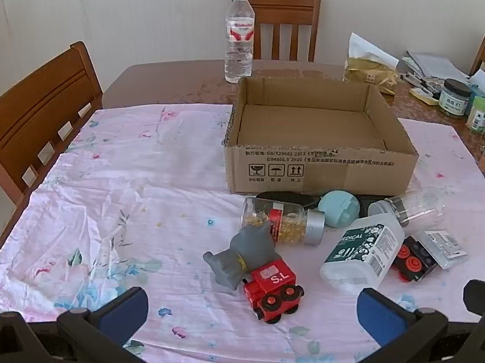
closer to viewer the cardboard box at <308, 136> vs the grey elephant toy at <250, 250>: The grey elephant toy.
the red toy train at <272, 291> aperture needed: 5 cm.
